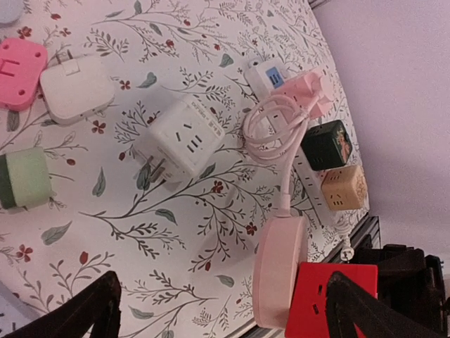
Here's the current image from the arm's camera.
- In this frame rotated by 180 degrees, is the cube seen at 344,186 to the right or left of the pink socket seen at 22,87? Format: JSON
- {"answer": "left"}
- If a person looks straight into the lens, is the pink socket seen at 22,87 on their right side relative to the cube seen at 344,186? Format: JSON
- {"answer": "yes"}
